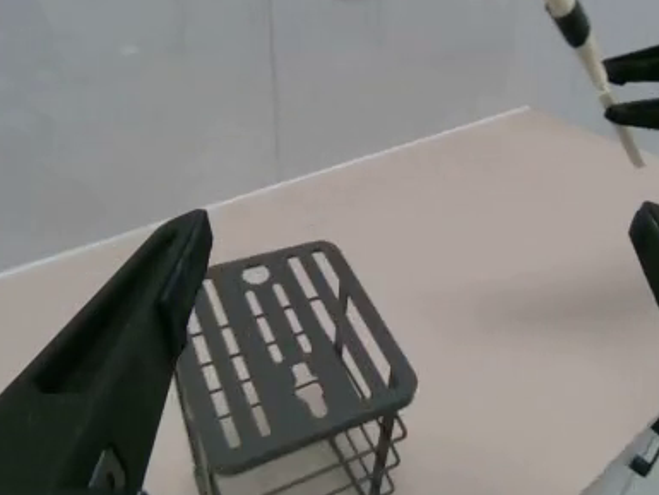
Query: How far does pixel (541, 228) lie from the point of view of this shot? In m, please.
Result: Looks like 0.787 m.
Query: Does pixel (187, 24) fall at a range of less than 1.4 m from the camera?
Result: Yes
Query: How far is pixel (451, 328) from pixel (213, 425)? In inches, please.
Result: Around 15.1 in.
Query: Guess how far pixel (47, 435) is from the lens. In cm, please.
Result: The camera is 7.8 cm from pixel (47, 435).
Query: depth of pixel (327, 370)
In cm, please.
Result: I'd estimate 30.1 cm.
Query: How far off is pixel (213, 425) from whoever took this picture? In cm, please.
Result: 27.5 cm from the camera.
